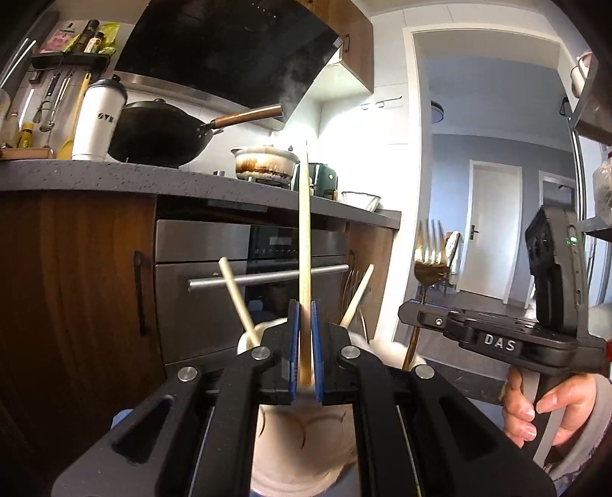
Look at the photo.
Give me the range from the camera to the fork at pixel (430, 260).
17.0 centimetres.

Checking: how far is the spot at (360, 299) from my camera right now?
16.4 centimetres.

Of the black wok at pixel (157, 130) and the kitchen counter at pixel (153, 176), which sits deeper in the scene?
The black wok.

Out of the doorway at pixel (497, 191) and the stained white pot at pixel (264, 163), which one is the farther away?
The doorway.

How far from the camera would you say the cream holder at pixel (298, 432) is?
9.9 centimetres.

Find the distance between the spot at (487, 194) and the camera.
271.4 centimetres.

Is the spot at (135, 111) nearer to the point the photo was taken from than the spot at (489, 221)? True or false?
True.

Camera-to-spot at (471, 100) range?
200.9 centimetres.

